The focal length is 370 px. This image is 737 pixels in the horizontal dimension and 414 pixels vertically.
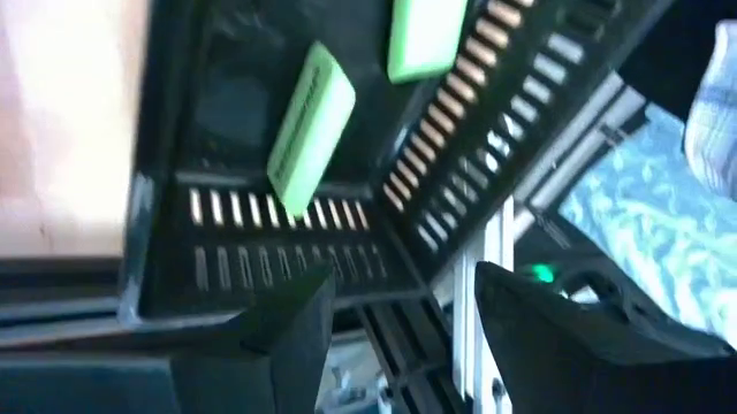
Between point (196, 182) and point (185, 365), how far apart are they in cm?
10.6

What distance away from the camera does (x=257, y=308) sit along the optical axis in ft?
0.245

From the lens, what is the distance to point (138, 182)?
0.069 m

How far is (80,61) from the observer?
9.9cm

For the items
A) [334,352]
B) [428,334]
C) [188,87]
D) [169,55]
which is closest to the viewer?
[169,55]

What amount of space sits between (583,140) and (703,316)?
897 millimetres

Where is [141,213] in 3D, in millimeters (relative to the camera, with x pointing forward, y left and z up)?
(74, 46, -1)

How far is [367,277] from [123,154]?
96mm

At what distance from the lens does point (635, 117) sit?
1.686m

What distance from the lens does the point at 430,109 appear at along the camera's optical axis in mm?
147

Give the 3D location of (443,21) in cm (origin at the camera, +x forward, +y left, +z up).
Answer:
(11.6, -2.3, 5.9)

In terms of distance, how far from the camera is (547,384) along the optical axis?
0.071m

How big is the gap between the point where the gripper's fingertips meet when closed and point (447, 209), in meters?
0.046

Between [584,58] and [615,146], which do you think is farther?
[615,146]

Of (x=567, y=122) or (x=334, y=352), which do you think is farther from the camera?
(x=334, y=352)

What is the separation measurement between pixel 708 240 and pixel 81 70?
6.274ft

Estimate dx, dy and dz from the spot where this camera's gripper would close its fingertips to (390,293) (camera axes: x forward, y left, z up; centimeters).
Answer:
(4.0, 0.2, -1.4)

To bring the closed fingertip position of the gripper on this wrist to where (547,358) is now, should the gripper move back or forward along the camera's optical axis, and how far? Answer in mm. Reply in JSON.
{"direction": "back", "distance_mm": 39}

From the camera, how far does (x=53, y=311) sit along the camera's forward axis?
0.427 feet

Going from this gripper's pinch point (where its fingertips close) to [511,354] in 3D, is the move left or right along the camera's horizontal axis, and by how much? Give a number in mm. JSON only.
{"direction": "right", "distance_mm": 22}

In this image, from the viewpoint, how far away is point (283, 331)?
0.214 ft

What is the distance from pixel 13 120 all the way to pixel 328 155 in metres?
0.089

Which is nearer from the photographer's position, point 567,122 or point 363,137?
point 567,122

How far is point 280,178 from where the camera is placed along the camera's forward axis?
13.2 cm

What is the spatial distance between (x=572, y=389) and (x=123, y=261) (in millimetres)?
94

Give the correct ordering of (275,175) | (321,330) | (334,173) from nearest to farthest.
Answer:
(321,330) < (275,175) < (334,173)

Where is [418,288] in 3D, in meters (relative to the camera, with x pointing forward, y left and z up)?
(0.156, -0.019, -0.032)
